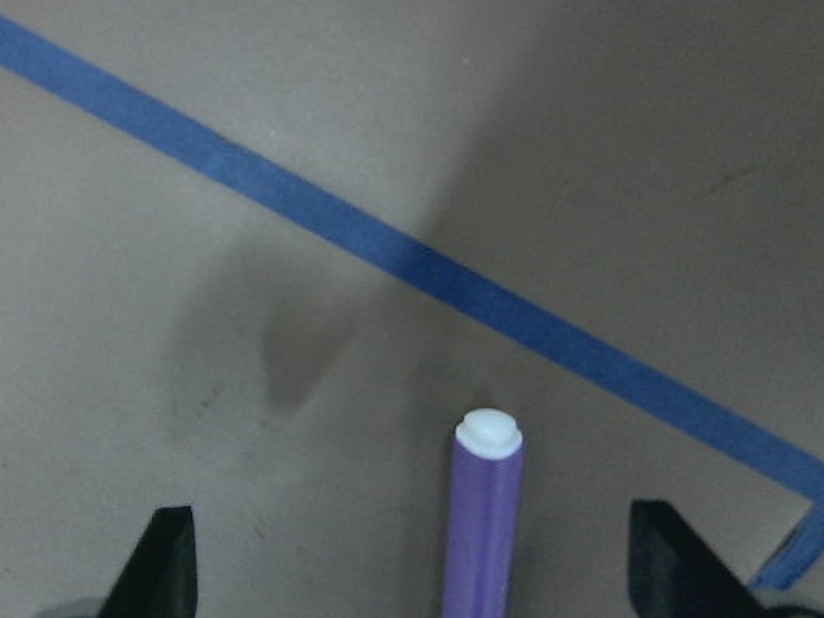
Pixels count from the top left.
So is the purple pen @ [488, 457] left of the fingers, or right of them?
Right.

